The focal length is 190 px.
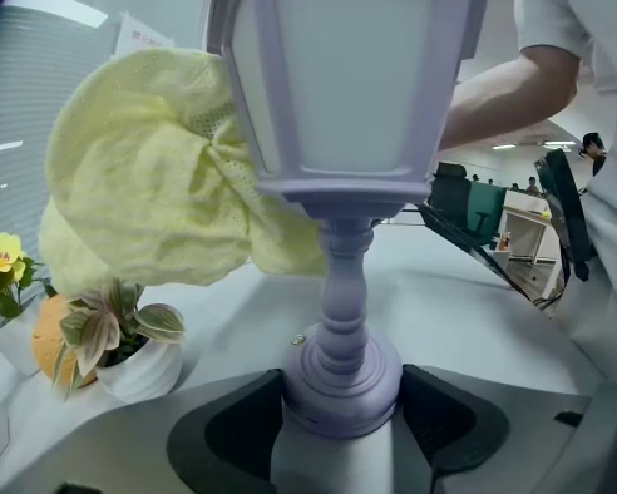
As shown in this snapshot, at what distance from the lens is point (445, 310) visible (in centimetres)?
14.8

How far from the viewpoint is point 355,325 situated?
6.2 cm

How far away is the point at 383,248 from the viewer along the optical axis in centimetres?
32.2

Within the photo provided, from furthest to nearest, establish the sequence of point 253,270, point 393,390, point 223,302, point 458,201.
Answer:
point 458,201
point 253,270
point 223,302
point 393,390

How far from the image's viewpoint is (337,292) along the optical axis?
0.061 metres

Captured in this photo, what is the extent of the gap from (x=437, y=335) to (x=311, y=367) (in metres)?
0.116

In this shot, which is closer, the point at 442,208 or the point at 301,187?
the point at 301,187

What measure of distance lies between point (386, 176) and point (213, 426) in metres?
0.085

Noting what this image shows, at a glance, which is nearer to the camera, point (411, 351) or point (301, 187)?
point (301, 187)

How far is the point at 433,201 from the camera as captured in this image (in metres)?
1.742

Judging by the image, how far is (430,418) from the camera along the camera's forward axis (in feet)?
0.148

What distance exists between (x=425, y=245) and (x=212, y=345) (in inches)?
14.66

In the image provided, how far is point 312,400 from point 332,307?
48 mm

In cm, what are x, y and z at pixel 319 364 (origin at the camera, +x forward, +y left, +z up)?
(7.3, -0.3, -5.1)

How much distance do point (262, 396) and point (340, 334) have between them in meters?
0.042

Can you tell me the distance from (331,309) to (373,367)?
0.041 meters

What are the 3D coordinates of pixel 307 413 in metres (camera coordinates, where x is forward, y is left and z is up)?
(0.069, 0.003, -0.077)

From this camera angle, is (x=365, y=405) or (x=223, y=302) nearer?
(x=365, y=405)

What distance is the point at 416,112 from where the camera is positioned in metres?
0.035

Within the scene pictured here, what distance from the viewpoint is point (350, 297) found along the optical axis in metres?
0.060

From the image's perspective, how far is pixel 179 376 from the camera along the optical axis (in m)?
0.111

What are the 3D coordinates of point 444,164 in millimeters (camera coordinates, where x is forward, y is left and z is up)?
(1648, -1401, 940)

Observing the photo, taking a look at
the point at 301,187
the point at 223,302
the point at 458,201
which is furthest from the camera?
the point at 458,201
